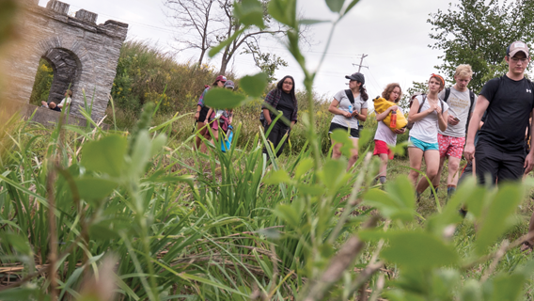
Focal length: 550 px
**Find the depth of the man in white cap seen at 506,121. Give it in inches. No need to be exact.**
190 in

